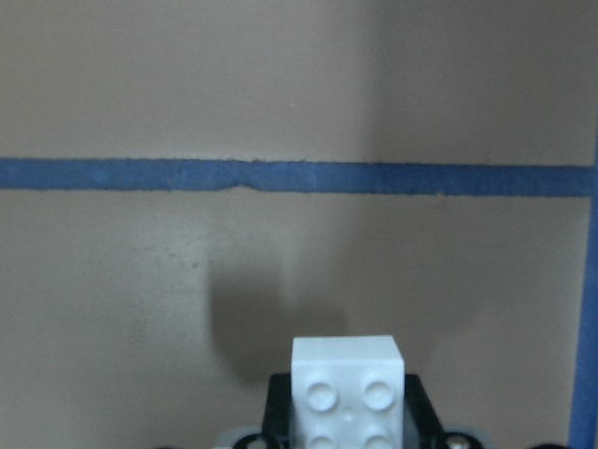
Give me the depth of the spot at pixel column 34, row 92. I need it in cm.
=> about 15.7 cm
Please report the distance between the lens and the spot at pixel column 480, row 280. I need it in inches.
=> about 6.4 in
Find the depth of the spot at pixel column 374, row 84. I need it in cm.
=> about 15.4 cm
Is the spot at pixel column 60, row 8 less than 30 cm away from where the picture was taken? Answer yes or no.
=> yes
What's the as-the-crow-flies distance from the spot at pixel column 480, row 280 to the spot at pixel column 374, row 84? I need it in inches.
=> about 2.9 in
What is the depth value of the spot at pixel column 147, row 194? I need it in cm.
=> about 16.1 cm
